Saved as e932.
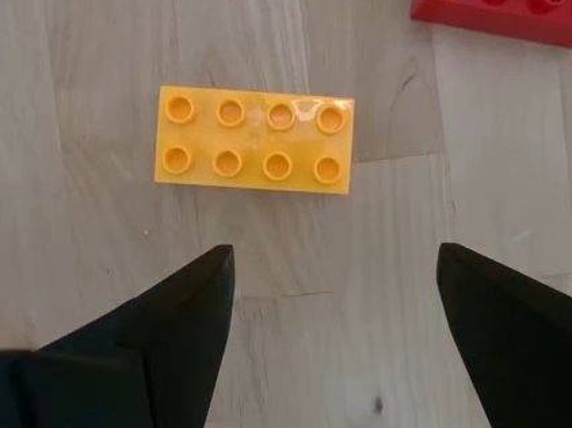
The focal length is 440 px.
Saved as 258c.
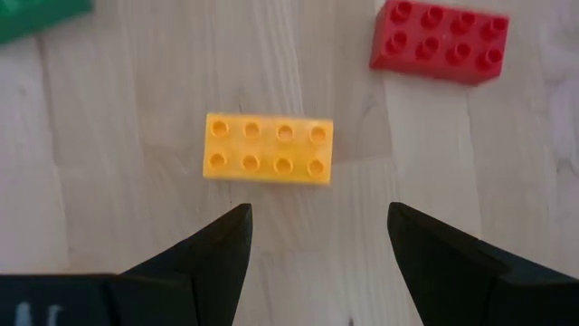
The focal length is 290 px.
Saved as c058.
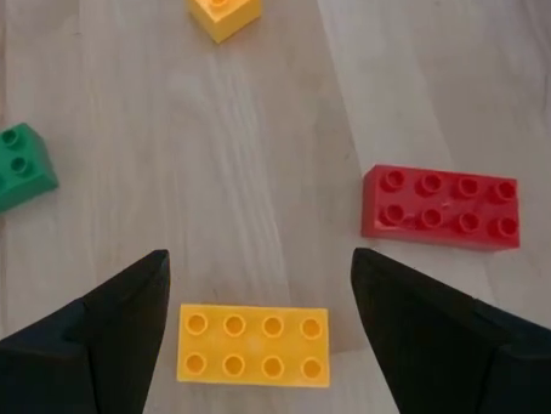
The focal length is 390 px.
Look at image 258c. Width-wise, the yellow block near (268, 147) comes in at 3.2 centimetres.
